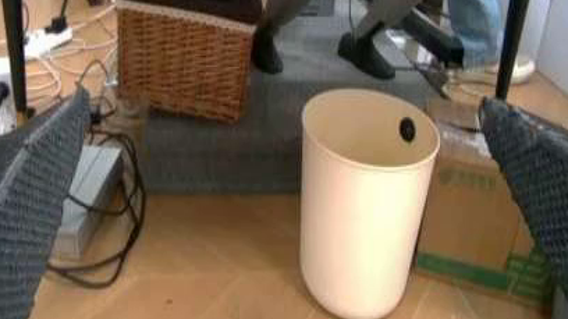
How long would the wicker basket near [181, 59] be if I held it up to a ruler?
A: 0.180 metres
B: 0.295 metres
C: 0.483 metres
=> B: 0.295 metres
